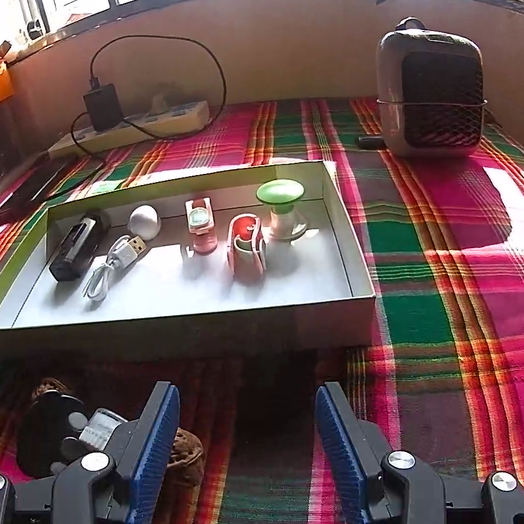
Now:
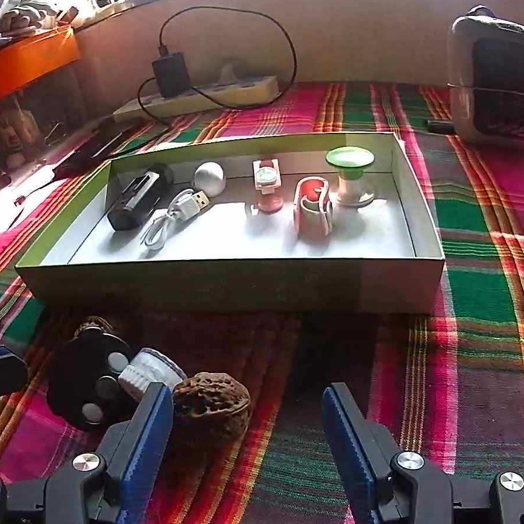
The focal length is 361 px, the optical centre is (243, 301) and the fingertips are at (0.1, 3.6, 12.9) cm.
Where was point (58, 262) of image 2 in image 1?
[7, 320]
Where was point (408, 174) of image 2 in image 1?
[339, 203]
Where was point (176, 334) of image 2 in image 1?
[125, 387]
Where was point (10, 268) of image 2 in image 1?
out of view
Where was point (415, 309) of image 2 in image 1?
[352, 341]
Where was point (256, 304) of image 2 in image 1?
[198, 351]
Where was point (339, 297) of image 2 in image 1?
[277, 337]
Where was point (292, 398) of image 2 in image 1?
[241, 441]
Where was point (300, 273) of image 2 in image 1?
[237, 315]
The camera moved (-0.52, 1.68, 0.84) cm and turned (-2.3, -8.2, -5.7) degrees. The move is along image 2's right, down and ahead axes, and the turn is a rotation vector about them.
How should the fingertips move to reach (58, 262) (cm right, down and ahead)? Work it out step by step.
Same point in image 1: (7, 320)
Lens distortion: too large to triangulate
Depth ≈ 23.7 cm
Right of the camera ≈ -13.4 cm
Down from the camera ≈ -2.9 cm
Offset = (right, down, depth) − fingertips = (-13.4, -2.9, 23.7) − (0.1, 3.6, 12.9) = (-13.5, -6.5, 10.8) cm
Between the fingers? no
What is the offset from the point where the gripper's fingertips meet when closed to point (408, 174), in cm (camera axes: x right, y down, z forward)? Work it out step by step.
Same point in image 1: (339, 203)
Lens distortion: too large to triangulate
Depth ≈ 20.0 cm
Right of the camera ≈ 10.4 cm
Down from the camera ≈ -8.0 cm
Offset = (right, down, depth) − fingertips = (10.4, -8.0, 20.0) − (0.1, 3.6, 12.9) = (10.3, -11.6, 7.1) cm
Between the fingers? no
